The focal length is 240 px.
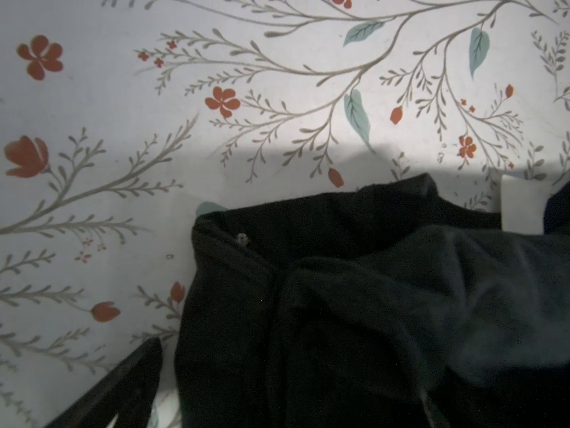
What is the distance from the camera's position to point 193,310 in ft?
0.325

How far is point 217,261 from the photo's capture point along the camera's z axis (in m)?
0.101

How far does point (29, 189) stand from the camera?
9.2cm

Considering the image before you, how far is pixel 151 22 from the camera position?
0.108 metres

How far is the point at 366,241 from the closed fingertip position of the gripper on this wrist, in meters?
0.062

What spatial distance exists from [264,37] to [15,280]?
14.5 cm

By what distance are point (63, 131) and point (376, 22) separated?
0.537ft

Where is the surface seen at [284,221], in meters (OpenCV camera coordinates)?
(-0.001, 0.003, 0.112)

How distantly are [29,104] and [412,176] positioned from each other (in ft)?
0.587

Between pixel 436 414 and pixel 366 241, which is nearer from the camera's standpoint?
pixel 436 414

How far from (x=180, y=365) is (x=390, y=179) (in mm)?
128

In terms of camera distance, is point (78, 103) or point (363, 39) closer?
point (78, 103)

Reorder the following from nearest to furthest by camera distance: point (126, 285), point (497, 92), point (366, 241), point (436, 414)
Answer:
point (436, 414) < point (126, 285) < point (366, 241) < point (497, 92)

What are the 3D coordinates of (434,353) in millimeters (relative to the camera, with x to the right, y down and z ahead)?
(47, 41, 77)

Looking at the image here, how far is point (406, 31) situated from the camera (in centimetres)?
14.0

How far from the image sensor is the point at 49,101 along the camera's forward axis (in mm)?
96

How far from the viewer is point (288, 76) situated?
0.398 feet

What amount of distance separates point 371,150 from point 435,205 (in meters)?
0.044

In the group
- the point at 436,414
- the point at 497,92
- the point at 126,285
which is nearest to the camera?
the point at 436,414

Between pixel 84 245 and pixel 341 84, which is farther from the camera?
pixel 341 84

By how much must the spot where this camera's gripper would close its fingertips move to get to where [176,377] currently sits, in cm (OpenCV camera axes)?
(-4.1, 1.1, 0.2)

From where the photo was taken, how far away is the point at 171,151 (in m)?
0.106

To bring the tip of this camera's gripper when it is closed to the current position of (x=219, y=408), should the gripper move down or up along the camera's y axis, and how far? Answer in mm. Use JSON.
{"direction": "down", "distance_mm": 21}

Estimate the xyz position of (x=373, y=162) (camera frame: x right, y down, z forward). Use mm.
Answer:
(47, -26, 128)

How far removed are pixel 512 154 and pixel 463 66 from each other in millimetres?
59

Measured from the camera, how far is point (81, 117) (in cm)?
9.8

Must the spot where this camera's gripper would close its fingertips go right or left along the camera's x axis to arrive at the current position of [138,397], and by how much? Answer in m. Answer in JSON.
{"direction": "left", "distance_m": 0.047}
